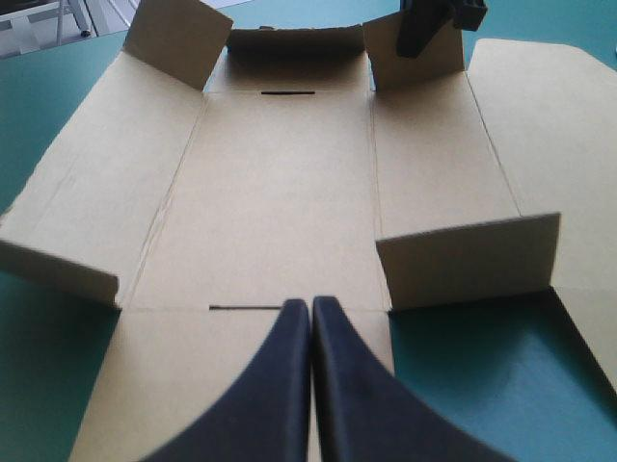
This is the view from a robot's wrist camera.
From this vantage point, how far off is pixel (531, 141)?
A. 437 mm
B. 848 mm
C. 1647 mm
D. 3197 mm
A.
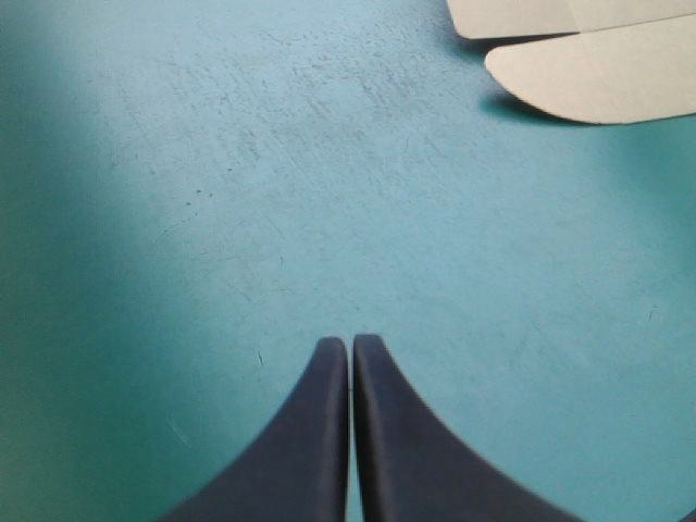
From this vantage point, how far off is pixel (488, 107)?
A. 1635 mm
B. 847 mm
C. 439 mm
C.
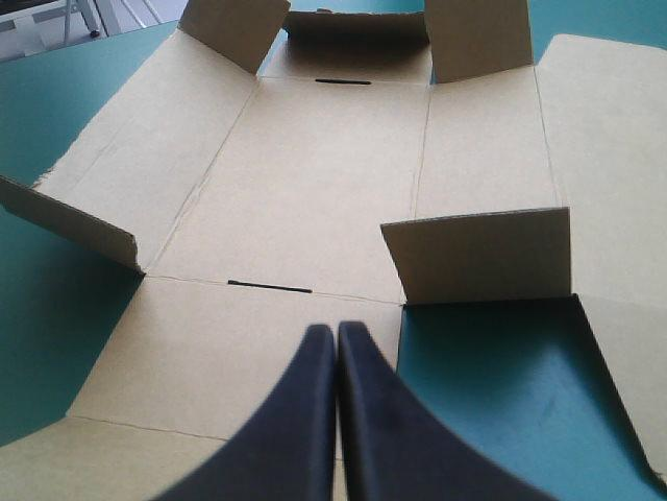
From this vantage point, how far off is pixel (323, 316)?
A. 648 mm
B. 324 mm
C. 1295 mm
B.
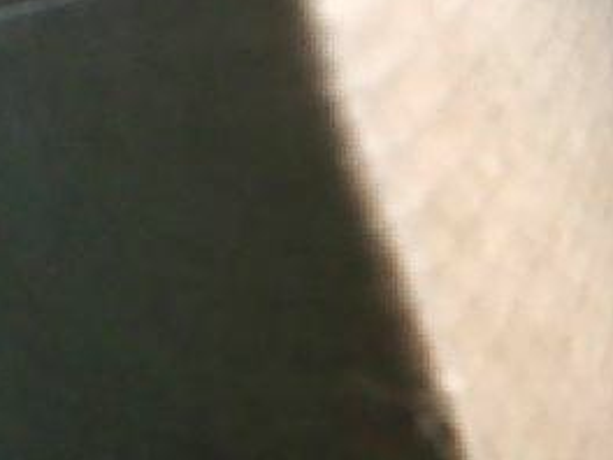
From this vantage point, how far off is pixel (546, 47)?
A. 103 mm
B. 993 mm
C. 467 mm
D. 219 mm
A.
